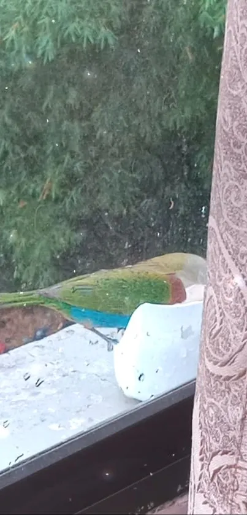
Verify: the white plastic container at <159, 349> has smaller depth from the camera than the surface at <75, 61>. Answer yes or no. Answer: No.
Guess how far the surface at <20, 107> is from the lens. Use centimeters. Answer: About 75.7 centimeters.
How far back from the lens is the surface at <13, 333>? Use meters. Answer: About 0.819 meters.
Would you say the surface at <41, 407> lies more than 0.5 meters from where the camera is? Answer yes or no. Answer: Yes.
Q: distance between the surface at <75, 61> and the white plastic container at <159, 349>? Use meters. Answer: About 0.288 meters.
